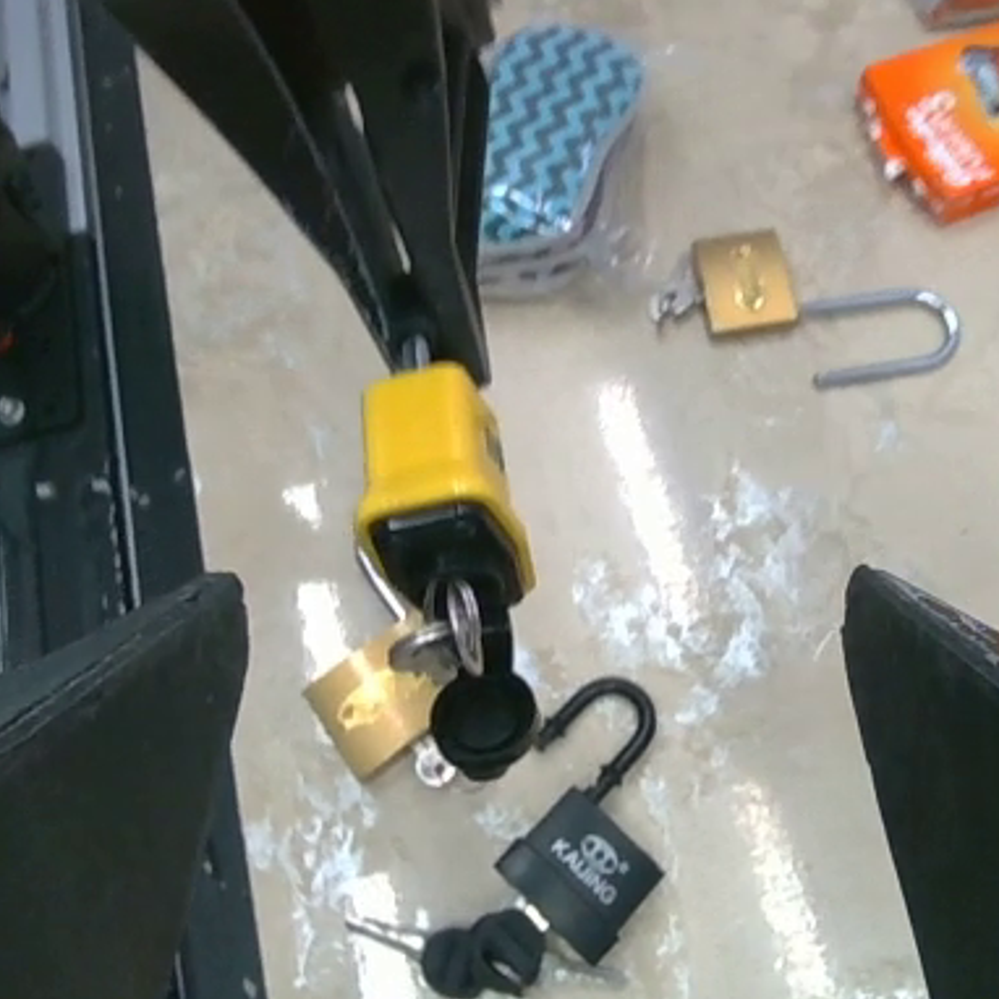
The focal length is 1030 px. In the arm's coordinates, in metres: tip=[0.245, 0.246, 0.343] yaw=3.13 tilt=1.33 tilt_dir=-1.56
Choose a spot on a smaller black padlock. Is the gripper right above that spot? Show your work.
Smaller black padlock: at (587, 877)
Going straight down, the gripper lands at: (599, 831)
Offset right in the image ≈ -0.006 m
Offset up in the image ≈ -0.018 m
Image right, in the arm's axes = (cos(yaw), sin(yaw)) = (cos(3.13), sin(3.13)) = (-1.000, 0.012)
Image up, in the arm's axes = (-sin(yaw), cos(yaw)) = (-0.012, -1.000)
Move = offset right × image right + offset up × image up = -0.006 × (-1.000, 0.012) + (-0.018) × (-0.012, -1.000) = (0.006, 0.018) m
New position = tip + move = (0.245, 0.246) + (0.006, 0.018) = (0.251, 0.264) m
Distance to move = √(0.006² + 0.018²) = 0.019 m
Lined up (within 0.02 m)? 0.019 < 0.02, so yes
